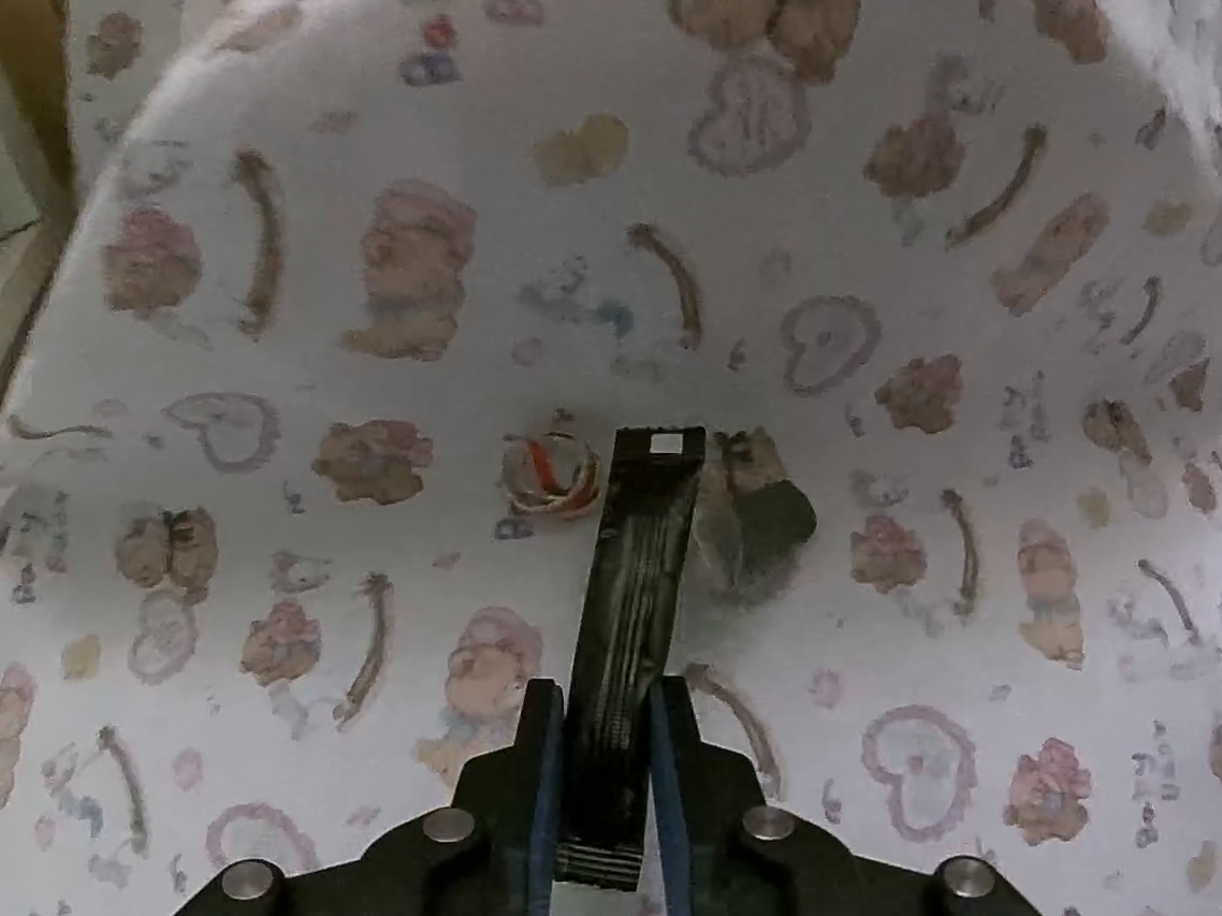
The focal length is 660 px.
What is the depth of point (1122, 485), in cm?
18.5
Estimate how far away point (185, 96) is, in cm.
8.8
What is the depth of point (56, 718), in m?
0.145
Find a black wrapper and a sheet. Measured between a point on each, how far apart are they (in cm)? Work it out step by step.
Black wrapper: pixel (640, 597), depth: about 13.2 cm
Sheet: pixel (978, 726), depth: about 15.0 cm
Offset in the image plane: about 10.2 cm
Depth offset = 15.0 - 13.2 = 1.8 cm
Total distance = sqrt(offset in the image plane^2 + depth offset^2) = sqrt(10.2^2 + 1.8^2) = 10.4 cm
